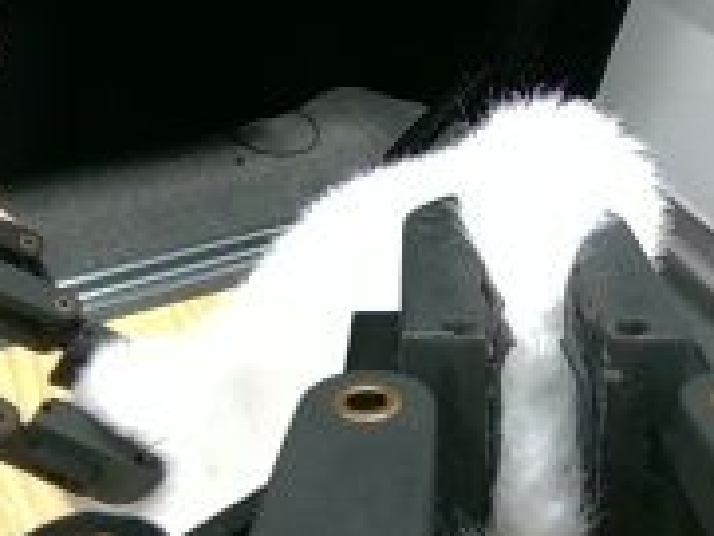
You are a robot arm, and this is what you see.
1. Less than 1 meter between the lens and point 9,482? Return a boolean.
True
2. At what distance from the camera does point 116,459 appear?
Approx. 0.235 meters.
3. Depth of point 45,206 from the viewer?
Approx. 1.619 meters.
4. distance from camera to point 278,84?
Approx. 1.710 meters.
5. ok so point 372,400 and point 471,37, which one is further away from the camera in this shot
Point 471,37.
6. Can you tell how far point 459,407 is from the camera?
Approx. 0.081 meters.
7. What's the straight distance from point 278,84 over to point 471,37?
Approx. 0.401 meters.
